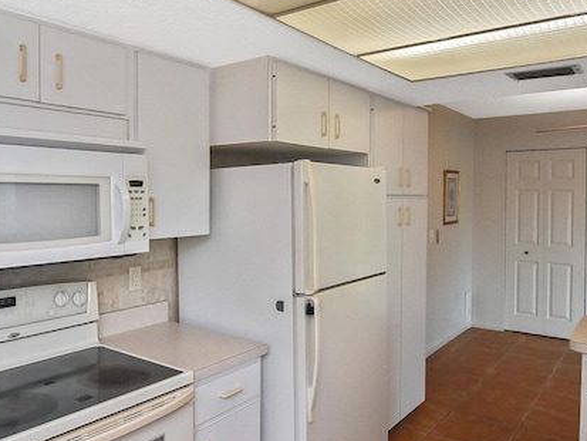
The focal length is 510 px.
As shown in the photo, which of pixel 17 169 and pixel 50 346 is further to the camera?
pixel 50 346

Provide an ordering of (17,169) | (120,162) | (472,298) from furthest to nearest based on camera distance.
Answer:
1. (472,298)
2. (120,162)
3. (17,169)

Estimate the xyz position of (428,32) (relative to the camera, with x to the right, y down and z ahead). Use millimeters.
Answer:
(549, -780, 2173)

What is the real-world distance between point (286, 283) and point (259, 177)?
0.48 m

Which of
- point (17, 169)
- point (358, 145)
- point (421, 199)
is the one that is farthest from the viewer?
point (421, 199)

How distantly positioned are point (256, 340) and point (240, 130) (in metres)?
0.95

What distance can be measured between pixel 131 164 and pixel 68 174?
26cm

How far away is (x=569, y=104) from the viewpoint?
4850mm

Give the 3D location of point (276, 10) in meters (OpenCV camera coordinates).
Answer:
(-0.06, -0.72, 1.73)

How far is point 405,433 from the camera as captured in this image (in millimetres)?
3444

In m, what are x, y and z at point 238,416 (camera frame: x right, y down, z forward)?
(-0.23, 0.79, 2.06)

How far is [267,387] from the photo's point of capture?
2.27 m

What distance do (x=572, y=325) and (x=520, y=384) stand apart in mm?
1646

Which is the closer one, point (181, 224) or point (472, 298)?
point (181, 224)

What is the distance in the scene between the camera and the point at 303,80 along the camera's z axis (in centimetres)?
239

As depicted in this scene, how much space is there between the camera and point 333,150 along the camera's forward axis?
107 inches

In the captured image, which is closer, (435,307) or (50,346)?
(50,346)

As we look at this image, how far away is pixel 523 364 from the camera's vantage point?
4.94 meters

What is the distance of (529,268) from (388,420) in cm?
341

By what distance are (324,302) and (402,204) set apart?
1.37 metres

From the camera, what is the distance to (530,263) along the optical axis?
232 inches

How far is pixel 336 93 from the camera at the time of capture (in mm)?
2681

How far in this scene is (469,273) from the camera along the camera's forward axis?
6180mm
